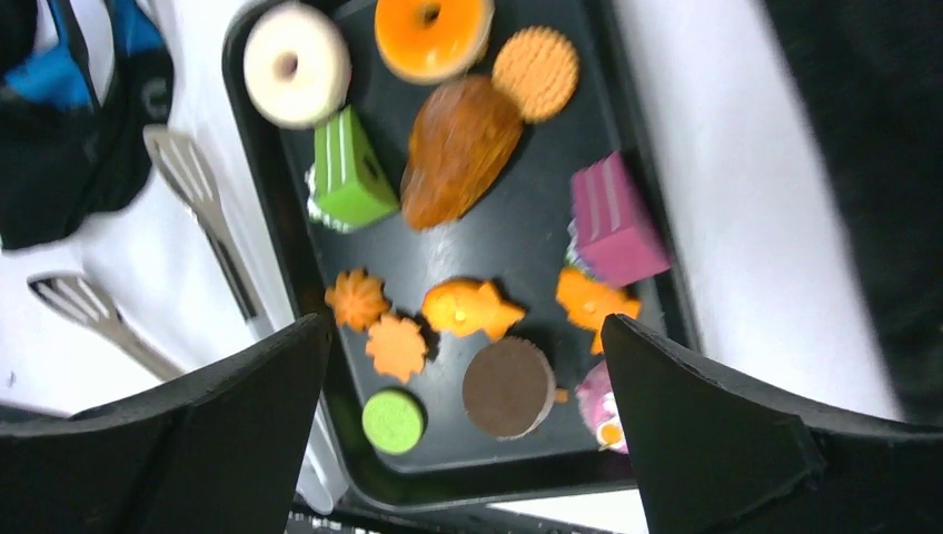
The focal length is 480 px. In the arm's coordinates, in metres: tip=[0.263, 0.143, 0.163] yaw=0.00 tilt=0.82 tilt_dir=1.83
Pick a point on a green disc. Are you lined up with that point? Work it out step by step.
Green disc: pixel (390, 422)
Where the gripper would land, going straight down: (534, 271)
Offset right in the image ≈ -0.097 m
Offset up in the image ≈ -0.106 m
Image right, in the arm's axes = (cos(yaw), sin(yaw)) = (cos(0.00), sin(0.00)) = (1.000, 0.000)
Image up, in the arm's axes = (-sin(yaw), cos(yaw)) = (0.000, 1.000)
Move = offset right * image right + offset up * image up = -0.097 * (1.000, 0.000) + (-0.106) * (0.000, 1.000) = (-0.097, -0.106) m
Goal = tip + move = (0.263, 0.143) + (-0.097, -0.106) = (0.166, 0.037) m
Length of the move = sqrt((-0.097)^2 + (-0.106)^2) = 0.144 m
Lined up (within 0.02 m)? 0.144 >= 0.02, so no
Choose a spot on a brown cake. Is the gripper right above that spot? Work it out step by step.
Brown cake: pixel (508, 386)
Where the gripper would land, going straight down: (534, 271)
Offset right in the image ≈ -0.010 m
Offset up in the image ≈ -0.063 m
Image right, in the arm's axes = (cos(yaw), sin(yaw)) = (cos(0.00), sin(0.00)) = (1.000, 0.000)
Image up, in the arm's axes = (-sin(yaw), cos(yaw)) = (0.000, 1.000)
Move = offset right * image right + offset up * image up = -0.010 * (1.000, 0.000) + (-0.063) * (0.000, 1.000) = (-0.010, -0.063) m
Goal = tip + move = (0.263, 0.143) + (-0.010, -0.063) = (0.253, 0.080) m
Length of the move = sqrt((-0.010)^2 + (-0.063)^2) = 0.064 m
Lined up (within 0.02 m)? 0.064 >= 0.02, so no
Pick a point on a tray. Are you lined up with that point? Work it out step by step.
Tray: pixel (463, 467)
Where the gripper would land, going straight down: (534, 271)
Offset right in the image ≈ -0.048 m
Offset up in the image ≈ -0.136 m
Image right, in the arm's axes = (cos(yaw), sin(yaw)) = (cos(0.00), sin(0.00)) = (1.000, 0.000)
Image up, in the arm's axes = (-sin(yaw), cos(yaw)) = (0.000, 1.000)
Move = offset right * image right + offset up * image up = -0.048 * (1.000, 0.000) + (-0.136) * (0.000, 1.000) = (-0.048, -0.136) m
Goal = tip + move = (0.263, 0.143) + (-0.048, -0.136) = (0.215, 0.007) m
Length of the move = sqrt((-0.048)^2 + (-0.136)^2) = 0.144 m
Lined up (within 0.02 m)? 0.144 >= 0.02, so no
